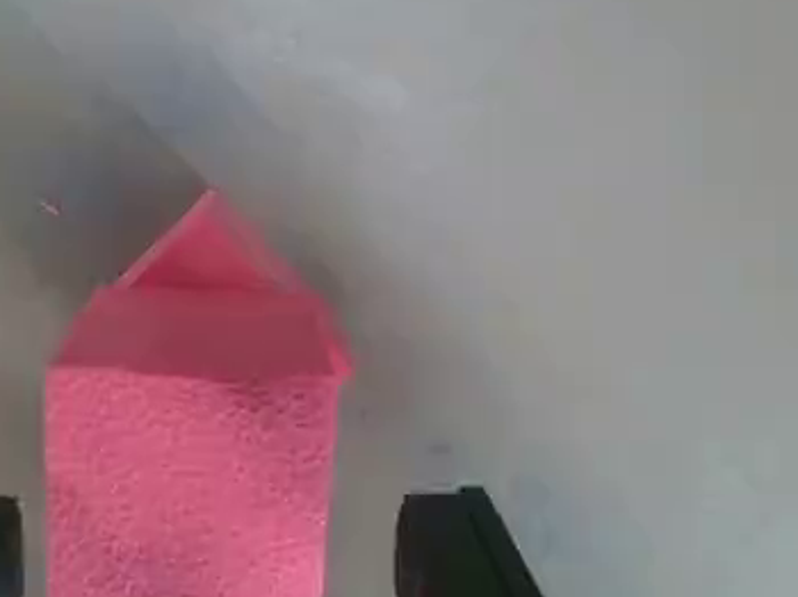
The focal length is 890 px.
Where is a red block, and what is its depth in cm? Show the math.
Position in the image: (197, 379)
Edges: (45, 406), (333, 415)
Size in the image = sqrt((333 - 45)**2 + (415 - 406)**2) = 288 px
True size ~ 5.8 cm
Distance from the camera = focal length * true size / size in the image = 890 * 5.8 / 288 = 17.9 cm
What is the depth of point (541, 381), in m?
0.308
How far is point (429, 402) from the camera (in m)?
0.309
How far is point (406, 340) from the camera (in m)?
0.304
